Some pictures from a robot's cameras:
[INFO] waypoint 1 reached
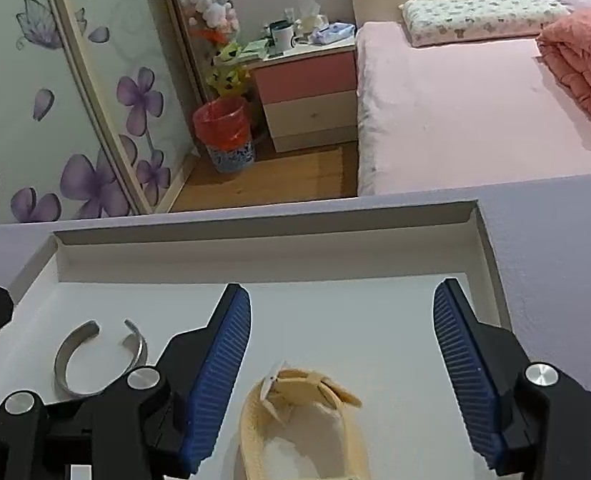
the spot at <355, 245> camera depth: 26.9 cm
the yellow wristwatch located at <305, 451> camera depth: 18.1 cm
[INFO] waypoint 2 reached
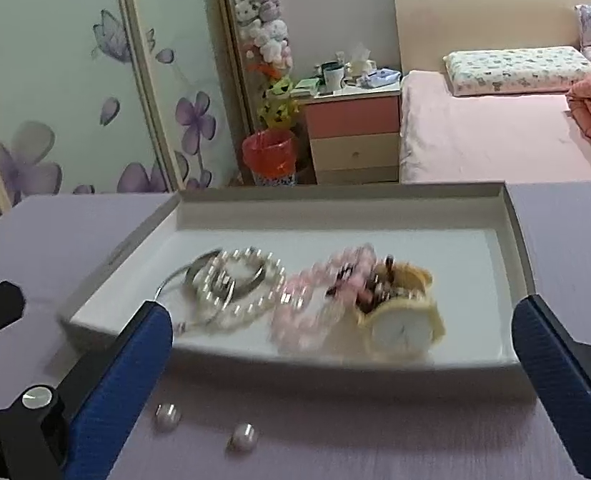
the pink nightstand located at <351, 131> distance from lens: 198.5 cm
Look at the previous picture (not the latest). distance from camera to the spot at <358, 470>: 14.5 cm
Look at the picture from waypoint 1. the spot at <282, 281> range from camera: 27.8 cm
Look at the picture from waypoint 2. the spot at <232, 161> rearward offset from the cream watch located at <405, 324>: 205.6 cm
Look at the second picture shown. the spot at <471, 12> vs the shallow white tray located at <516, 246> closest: the shallow white tray located at <516, 246>
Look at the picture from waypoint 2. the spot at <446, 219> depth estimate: 37.0 cm
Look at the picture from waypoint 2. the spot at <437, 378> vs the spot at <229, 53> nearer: the spot at <437, 378>
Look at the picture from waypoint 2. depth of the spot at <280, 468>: 21.0 cm
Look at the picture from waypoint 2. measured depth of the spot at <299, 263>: 36.6 cm
